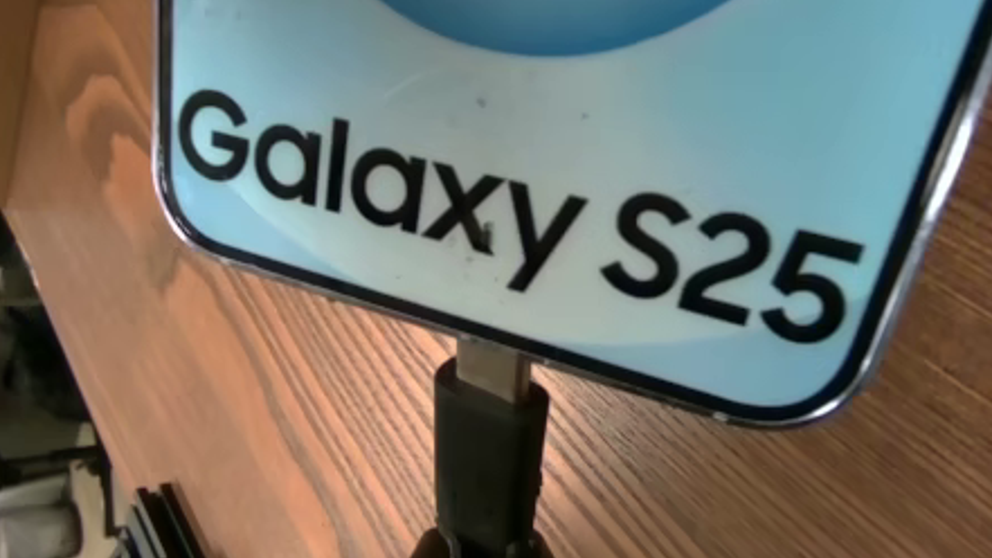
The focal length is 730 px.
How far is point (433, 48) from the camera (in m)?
0.062
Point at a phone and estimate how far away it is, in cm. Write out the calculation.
Pixel: (565, 118)
Opposite edges: (156, 158), (961, 158)
Span in the image = 961 - 156 = 805 px
Real span ≈ 7.1 cm
Distance = focal length * real span / span in the image = 730 * 7.1 / 805 = 6.4 cm
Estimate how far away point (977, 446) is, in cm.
14.8
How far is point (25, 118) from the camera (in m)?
0.602
